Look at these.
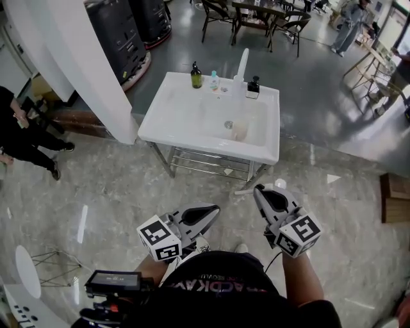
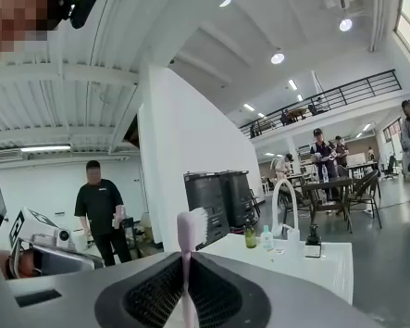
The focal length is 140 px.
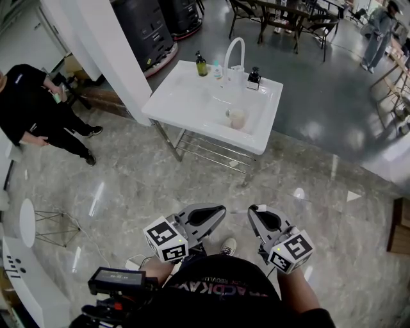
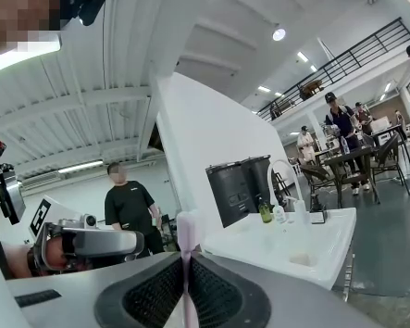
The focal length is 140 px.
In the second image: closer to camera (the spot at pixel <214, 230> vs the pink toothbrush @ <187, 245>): The pink toothbrush @ <187, 245>
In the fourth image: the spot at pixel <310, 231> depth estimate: 0.54 m
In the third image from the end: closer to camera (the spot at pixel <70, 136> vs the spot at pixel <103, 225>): The spot at pixel <103, 225>
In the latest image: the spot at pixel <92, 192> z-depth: 3.44 m
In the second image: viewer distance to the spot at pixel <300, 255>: 0.48 m
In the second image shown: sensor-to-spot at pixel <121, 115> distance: 2.23 m
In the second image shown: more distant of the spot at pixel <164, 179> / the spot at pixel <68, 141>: The spot at pixel <68, 141>
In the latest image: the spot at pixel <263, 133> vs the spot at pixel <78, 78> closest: The spot at pixel <78, 78>
